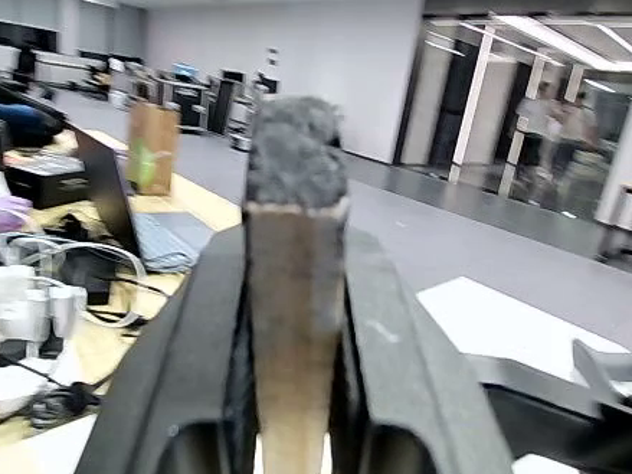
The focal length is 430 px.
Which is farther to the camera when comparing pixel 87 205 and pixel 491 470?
pixel 87 205

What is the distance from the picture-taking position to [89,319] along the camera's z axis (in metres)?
0.669

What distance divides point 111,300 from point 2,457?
341 millimetres

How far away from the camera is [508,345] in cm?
82.9

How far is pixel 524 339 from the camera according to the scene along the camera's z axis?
86.9 cm

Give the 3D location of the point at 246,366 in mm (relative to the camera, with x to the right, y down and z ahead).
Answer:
(-10, 19, 64)

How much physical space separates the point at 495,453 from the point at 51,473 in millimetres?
489

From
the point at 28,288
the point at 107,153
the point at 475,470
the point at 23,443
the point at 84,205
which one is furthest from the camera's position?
the point at 84,205

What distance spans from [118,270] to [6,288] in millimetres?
286

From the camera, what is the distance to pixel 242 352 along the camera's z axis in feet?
0.208

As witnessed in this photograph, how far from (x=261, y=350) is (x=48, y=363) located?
0.563 metres

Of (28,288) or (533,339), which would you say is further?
(533,339)

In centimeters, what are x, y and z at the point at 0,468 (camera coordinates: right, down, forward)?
(-29.4, 21.6, 40.2)

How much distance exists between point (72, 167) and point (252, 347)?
4.321 ft

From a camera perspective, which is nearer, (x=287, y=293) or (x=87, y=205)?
(x=287, y=293)

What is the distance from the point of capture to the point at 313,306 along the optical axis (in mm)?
63

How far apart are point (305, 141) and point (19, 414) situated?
0.545 meters

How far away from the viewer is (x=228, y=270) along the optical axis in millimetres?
74

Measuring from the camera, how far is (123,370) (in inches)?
2.35

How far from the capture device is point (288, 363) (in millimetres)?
69

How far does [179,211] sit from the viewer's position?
49.76 inches

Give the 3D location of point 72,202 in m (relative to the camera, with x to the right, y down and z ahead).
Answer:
(-0.664, -0.095, 1.159)

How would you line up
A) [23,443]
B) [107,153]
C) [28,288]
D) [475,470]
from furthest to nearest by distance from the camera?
[107,153] > [28,288] > [23,443] > [475,470]
